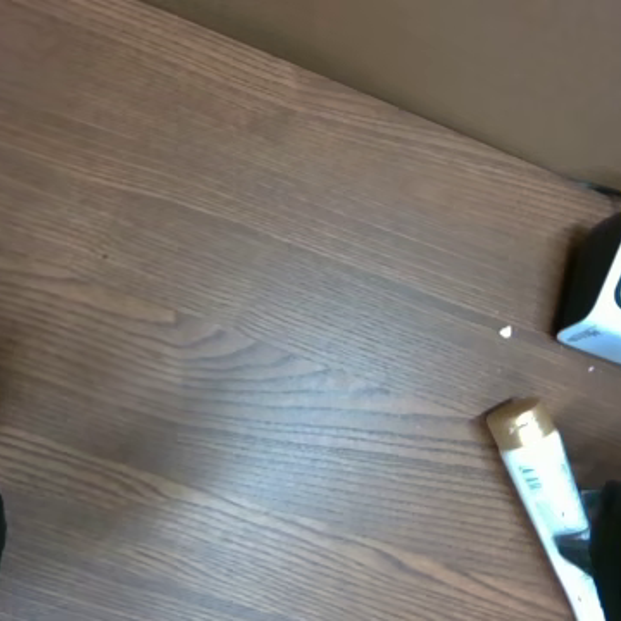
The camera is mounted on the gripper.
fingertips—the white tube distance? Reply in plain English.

The separation between the fingertips and the white tube measures 40.0 centimeters.

